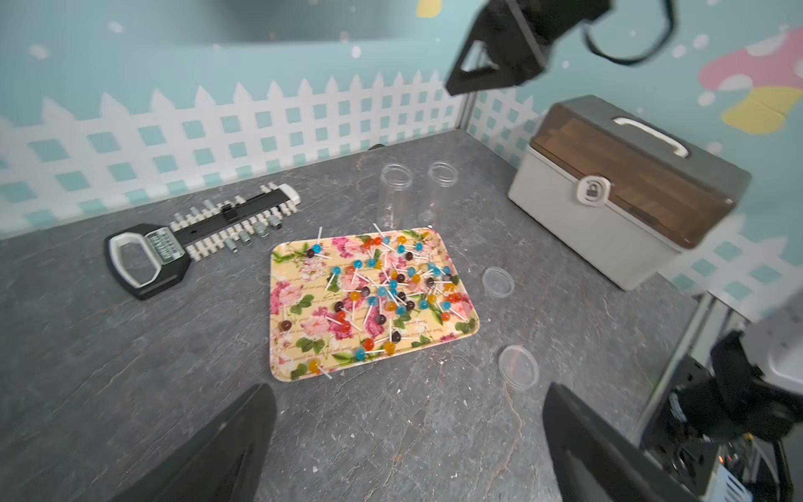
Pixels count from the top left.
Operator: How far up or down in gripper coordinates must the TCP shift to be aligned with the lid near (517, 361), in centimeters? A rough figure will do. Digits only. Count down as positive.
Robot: 25
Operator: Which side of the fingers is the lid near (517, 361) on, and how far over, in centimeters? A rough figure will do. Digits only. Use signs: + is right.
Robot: 17
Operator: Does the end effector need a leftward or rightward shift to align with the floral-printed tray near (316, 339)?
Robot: left
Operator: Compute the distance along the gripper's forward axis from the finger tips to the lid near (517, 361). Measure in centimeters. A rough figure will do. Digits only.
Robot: 24
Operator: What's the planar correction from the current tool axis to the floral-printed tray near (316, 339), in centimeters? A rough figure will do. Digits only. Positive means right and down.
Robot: [-12, 20]
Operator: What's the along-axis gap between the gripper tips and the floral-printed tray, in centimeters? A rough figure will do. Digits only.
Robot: 23
